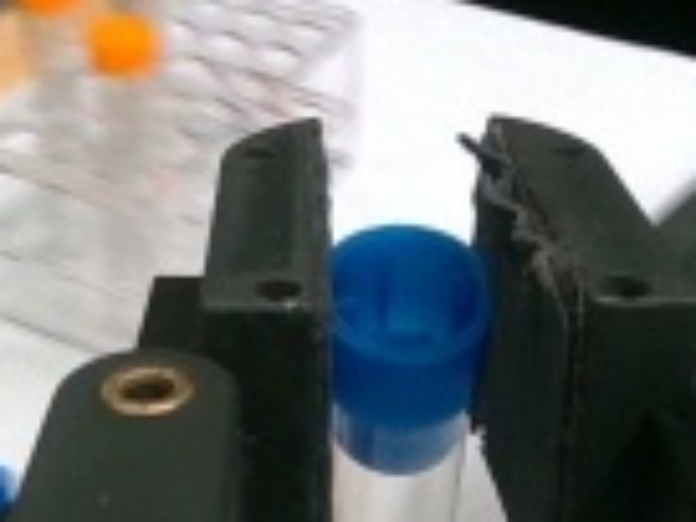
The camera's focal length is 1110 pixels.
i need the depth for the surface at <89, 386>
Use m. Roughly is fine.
Roughly 0.07m
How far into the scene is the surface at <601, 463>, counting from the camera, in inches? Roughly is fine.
Roughly 3in
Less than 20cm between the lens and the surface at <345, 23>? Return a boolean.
False
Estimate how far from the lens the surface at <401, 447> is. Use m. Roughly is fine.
Roughly 0.09m
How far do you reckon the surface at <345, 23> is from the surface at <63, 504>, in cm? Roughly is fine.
Roughly 40cm
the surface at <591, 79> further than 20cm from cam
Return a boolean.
True
